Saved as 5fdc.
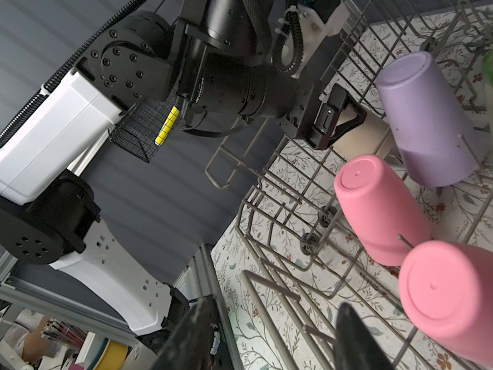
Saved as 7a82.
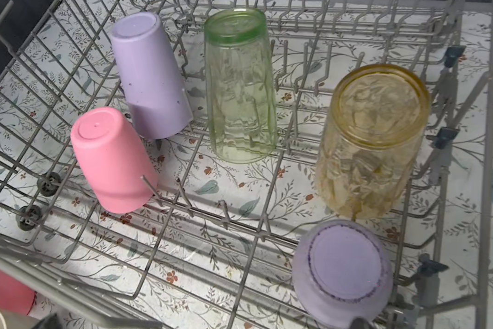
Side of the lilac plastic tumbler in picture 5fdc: right.
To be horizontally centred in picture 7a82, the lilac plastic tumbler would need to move right.
